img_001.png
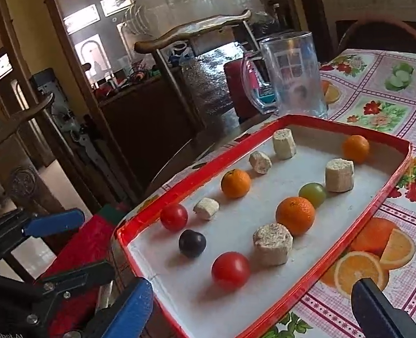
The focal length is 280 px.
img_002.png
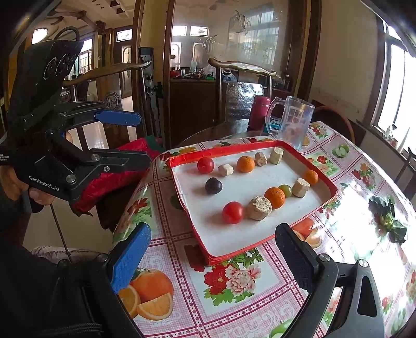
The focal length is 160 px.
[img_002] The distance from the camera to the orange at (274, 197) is 23.7 cm.
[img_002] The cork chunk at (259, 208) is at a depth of 21.9 cm.
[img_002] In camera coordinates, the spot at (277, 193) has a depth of 23.8 cm.
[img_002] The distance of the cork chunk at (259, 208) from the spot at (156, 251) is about 15.3 cm.
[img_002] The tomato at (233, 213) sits 21.1 cm from the camera.
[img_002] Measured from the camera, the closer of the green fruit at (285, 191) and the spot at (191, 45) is the green fruit at (285, 191).
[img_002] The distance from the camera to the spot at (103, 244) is 80.4 cm.
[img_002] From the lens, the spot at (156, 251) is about 18.3 cm away.
